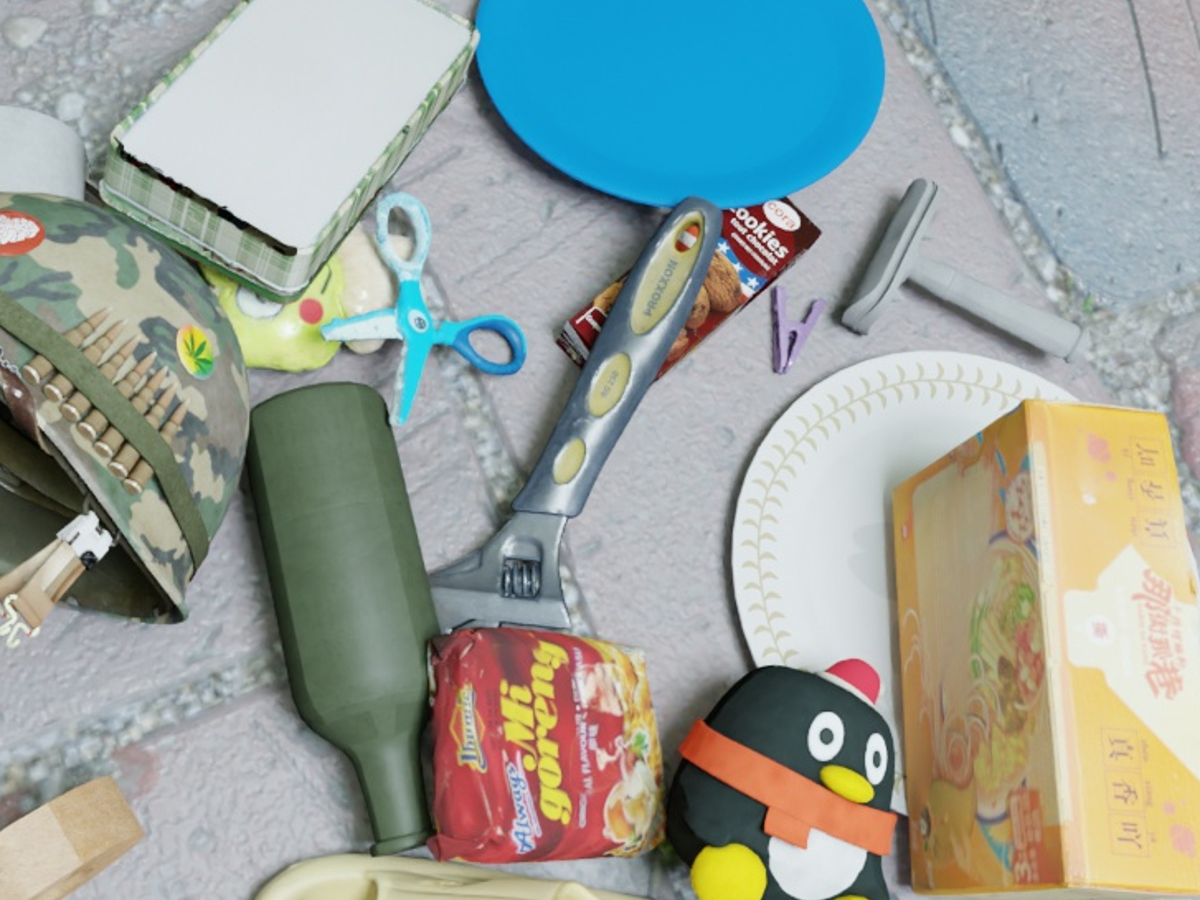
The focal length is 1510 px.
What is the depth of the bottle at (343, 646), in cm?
68.7
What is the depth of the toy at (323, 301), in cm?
76.2
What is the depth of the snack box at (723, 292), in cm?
79.2
